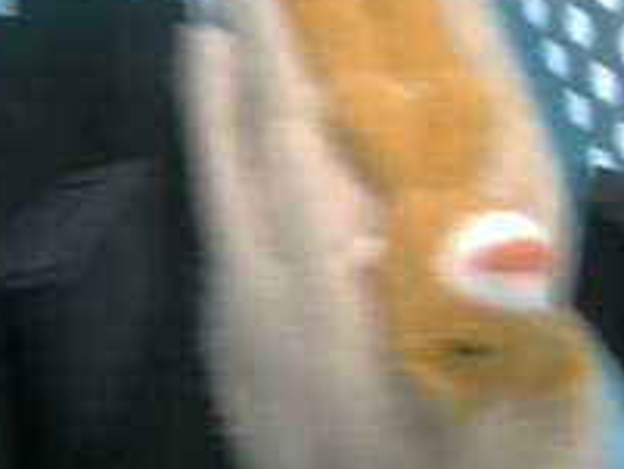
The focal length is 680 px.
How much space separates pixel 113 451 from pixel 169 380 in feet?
0.06

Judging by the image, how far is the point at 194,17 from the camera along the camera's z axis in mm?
174

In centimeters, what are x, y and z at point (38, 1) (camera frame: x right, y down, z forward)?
(-6.9, -5.9, 17.0)

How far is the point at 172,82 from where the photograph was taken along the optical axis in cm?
16.7

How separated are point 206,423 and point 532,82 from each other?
12.6 cm

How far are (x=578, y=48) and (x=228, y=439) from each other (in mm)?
122

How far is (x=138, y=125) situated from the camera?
0.16 meters

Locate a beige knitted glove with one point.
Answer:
(389, 240)

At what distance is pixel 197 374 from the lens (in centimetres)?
15.2

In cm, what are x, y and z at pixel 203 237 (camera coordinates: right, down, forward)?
(-2.5, 0.1, 15.6)

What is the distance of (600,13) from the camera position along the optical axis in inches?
5.77

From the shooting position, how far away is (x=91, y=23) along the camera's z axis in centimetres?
17.0

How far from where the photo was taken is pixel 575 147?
17.4 cm

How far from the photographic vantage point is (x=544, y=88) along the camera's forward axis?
18.2cm

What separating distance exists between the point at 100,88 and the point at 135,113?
0.42 inches
